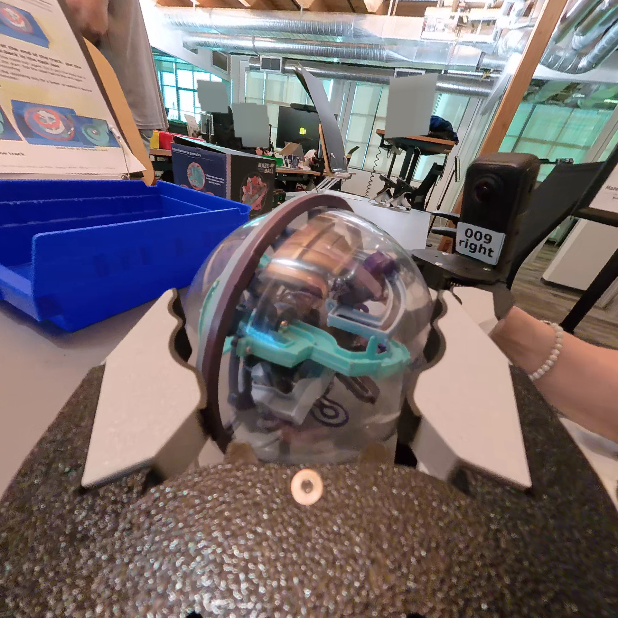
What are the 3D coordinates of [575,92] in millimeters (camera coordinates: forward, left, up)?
(4415, -4541, 3691)

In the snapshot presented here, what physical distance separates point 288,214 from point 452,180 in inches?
203.72

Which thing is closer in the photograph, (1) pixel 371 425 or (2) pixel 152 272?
(1) pixel 371 425

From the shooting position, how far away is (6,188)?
0.312 metres

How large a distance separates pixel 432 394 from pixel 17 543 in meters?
0.092

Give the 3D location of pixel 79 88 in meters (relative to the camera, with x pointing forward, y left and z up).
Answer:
(0.404, 0.357, 0.342)

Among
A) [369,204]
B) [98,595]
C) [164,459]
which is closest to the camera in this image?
[98,595]

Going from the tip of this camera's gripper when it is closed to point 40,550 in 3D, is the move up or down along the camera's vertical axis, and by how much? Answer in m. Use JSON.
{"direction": "down", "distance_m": 0.056}

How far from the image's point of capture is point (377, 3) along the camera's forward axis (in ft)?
13.898

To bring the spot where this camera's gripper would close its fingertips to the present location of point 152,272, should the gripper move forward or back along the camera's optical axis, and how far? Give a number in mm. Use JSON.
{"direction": "forward", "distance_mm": 156}

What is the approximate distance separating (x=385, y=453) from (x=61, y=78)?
0.630m

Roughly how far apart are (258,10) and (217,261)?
7221 millimetres

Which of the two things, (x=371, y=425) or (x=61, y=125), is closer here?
(x=371, y=425)

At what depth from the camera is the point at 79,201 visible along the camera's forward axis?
0.380 meters

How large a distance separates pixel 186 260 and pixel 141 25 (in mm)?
1296

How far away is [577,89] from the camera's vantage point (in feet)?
14.278

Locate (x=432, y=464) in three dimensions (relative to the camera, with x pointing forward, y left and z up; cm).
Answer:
(6.5, -3.1, -3.9)

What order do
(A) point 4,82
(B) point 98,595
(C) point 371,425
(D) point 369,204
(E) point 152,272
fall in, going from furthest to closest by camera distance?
(D) point 369,204, (A) point 4,82, (E) point 152,272, (C) point 371,425, (B) point 98,595

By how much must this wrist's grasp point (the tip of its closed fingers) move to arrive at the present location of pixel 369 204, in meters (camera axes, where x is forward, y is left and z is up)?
(1.414, -0.365, 0.615)

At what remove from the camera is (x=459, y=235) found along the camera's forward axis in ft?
0.783

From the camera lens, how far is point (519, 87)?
9.481 ft

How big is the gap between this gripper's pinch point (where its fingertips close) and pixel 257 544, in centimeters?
12.2

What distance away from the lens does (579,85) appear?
4246mm

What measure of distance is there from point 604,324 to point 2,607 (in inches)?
154.59

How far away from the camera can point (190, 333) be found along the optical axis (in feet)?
0.760

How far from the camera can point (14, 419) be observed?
17.9 centimetres
